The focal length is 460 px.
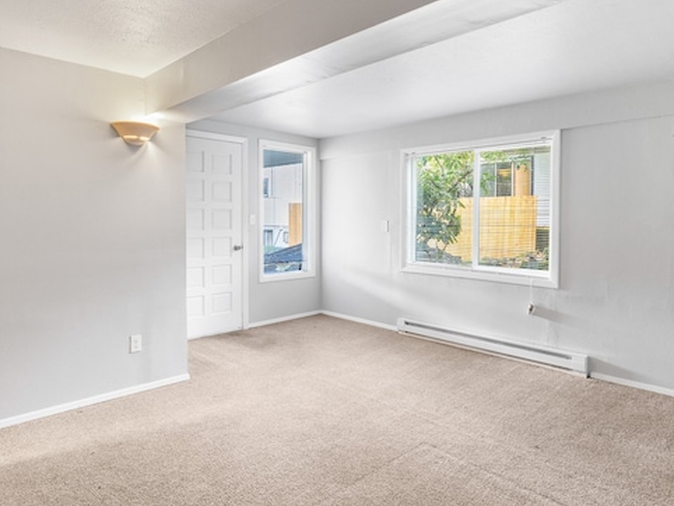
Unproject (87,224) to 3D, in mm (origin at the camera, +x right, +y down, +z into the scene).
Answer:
(-1731, -203, 3213)

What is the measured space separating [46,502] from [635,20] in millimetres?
3732

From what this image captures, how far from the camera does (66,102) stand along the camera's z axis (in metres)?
3.08

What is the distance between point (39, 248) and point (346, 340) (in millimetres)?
2917

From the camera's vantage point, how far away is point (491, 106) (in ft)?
14.0

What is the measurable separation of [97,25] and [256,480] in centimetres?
256

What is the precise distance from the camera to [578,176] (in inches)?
152

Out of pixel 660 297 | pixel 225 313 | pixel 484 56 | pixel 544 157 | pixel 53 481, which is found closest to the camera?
pixel 53 481

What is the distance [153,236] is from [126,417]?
128 centimetres

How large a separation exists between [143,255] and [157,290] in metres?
0.29

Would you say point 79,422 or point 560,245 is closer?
point 79,422

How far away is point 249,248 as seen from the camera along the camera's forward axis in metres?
5.34

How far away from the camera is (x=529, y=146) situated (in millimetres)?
4221

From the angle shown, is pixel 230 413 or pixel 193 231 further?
pixel 193 231

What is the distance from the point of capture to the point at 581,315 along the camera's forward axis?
3924 millimetres

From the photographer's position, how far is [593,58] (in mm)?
2917

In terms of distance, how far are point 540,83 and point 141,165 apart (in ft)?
10.1

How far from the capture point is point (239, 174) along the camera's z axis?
516 cm

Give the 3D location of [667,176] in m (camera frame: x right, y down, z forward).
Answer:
(2.45, -0.57, 3.42)

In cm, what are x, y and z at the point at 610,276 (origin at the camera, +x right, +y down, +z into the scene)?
(220, 18, 374)

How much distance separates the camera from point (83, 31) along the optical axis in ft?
8.46

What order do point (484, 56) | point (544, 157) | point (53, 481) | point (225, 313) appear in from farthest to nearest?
point (225, 313), point (544, 157), point (484, 56), point (53, 481)

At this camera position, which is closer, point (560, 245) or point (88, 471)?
point (88, 471)
